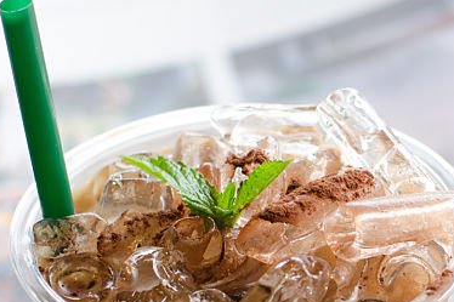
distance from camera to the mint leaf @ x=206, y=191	41cm
